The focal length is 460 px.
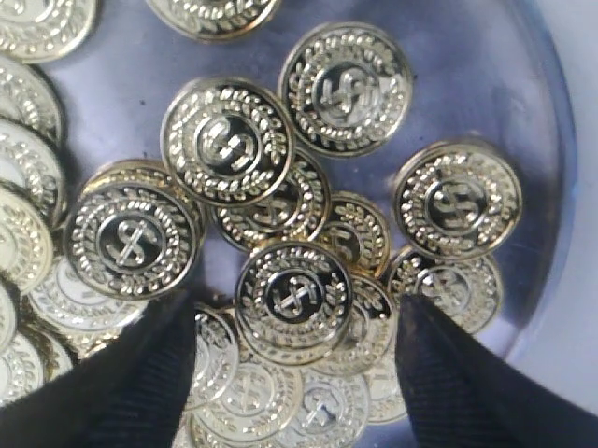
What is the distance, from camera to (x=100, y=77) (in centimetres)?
11.2

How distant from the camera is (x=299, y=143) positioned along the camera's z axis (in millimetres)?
122

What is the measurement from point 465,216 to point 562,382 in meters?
0.08

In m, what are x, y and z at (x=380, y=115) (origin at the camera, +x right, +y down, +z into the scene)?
(0.022, -0.023, 0.121)

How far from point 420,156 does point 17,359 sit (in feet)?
0.41

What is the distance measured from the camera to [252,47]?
0.369 feet

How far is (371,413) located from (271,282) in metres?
0.06

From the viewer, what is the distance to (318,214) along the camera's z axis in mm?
127

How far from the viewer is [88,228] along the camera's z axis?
12.0 cm

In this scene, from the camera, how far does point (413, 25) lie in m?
0.11

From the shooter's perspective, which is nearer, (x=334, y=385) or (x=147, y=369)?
(x=147, y=369)

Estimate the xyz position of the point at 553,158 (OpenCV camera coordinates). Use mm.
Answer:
(70, -12, 127)

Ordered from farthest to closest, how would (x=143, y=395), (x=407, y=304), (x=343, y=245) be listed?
(x=343, y=245)
(x=407, y=304)
(x=143, y=395)

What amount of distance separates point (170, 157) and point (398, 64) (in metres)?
0.06

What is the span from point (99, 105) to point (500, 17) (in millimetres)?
100

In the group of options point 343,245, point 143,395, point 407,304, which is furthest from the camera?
point 343,245

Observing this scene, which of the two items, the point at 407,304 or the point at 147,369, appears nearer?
the point at 147,369

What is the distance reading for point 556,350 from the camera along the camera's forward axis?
15.3 centimetres

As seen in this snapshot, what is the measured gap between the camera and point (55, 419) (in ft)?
0.21

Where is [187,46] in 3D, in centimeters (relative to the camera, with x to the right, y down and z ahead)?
(-2.6, -3.8, 11.1)

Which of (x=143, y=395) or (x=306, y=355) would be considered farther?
(x=306, y=355)

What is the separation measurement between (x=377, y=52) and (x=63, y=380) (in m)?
0.10

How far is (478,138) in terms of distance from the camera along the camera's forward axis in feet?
0.41
